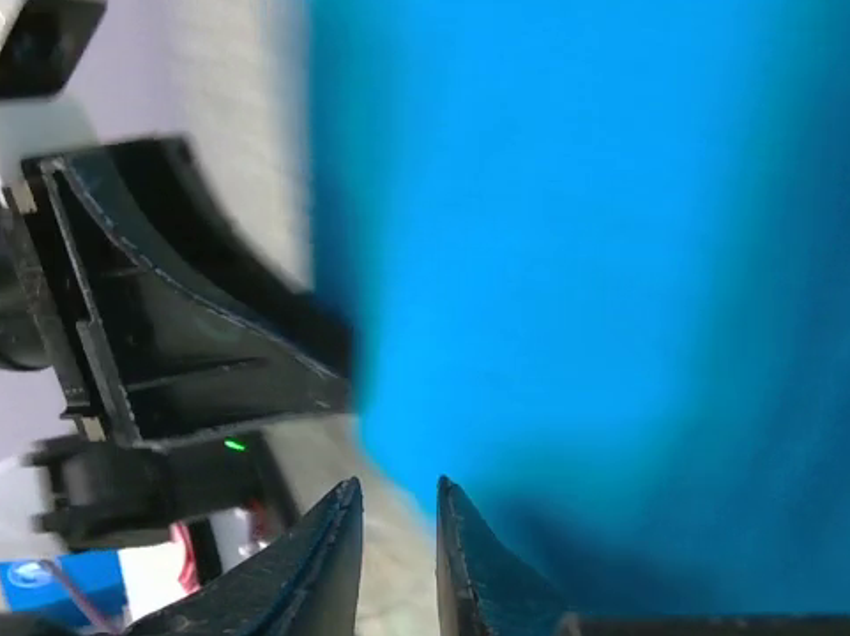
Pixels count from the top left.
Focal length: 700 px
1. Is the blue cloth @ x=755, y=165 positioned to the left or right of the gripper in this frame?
right
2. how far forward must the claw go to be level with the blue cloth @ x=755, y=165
about 2.2 centimetres
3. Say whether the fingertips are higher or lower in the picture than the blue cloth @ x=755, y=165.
lower
